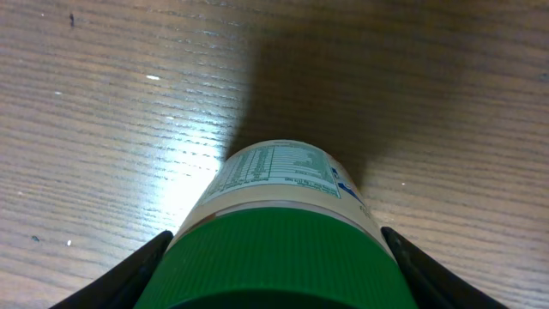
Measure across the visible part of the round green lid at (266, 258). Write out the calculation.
True size ≈ 5.5 cm
Opposite edges: (164, 258), (390, 258)
Apparent size = 390 − 164 = 226 px
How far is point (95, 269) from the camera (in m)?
0.149
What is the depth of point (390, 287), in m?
0.058
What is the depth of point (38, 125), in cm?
12.6
